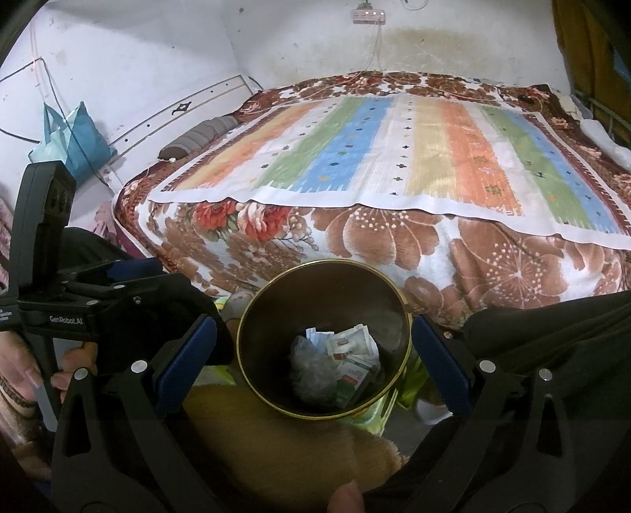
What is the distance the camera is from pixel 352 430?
0.26 metres

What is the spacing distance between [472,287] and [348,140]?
1.574 feet

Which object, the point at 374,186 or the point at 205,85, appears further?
the point at 205,85

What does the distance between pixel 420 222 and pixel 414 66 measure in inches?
48.82

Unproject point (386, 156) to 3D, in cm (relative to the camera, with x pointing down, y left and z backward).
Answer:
(-20.2, -16.0, -48.4)

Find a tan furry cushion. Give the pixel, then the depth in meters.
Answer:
[277,446], 0.220 meters

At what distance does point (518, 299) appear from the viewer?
263 millimetres

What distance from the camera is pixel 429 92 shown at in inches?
34.59

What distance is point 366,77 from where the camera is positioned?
111.1cm

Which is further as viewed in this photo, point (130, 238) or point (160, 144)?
point (160, 144)

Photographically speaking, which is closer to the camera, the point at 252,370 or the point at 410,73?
the point at 252,370

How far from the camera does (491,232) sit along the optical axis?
11.12 inches

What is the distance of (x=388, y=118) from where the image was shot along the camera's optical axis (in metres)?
0.67

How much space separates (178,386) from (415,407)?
1.695 feet

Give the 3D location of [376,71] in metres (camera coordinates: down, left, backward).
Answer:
(-1.035, -0.370, -1.094)

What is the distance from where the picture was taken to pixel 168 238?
2.076ft

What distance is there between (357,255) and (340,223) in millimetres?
58

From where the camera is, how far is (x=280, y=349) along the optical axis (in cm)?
42.7
